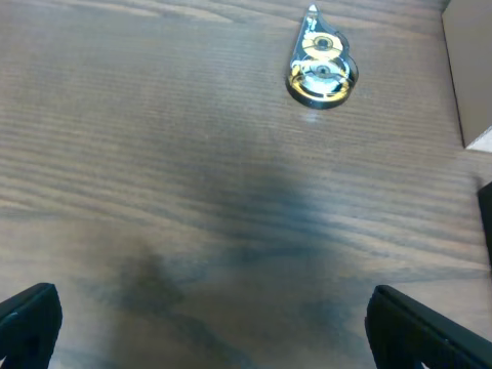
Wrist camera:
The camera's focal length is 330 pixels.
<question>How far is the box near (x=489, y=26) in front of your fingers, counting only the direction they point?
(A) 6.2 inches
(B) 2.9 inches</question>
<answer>(A)</answer>
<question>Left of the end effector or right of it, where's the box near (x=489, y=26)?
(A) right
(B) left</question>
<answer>(A)</answer>
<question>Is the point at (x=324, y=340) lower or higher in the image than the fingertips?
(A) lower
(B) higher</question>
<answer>(A)</answer>
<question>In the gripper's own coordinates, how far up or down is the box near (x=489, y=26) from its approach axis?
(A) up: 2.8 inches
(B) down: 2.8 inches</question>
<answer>(A)</answer>
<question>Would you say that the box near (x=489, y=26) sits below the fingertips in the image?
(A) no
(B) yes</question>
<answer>(A)</answer>
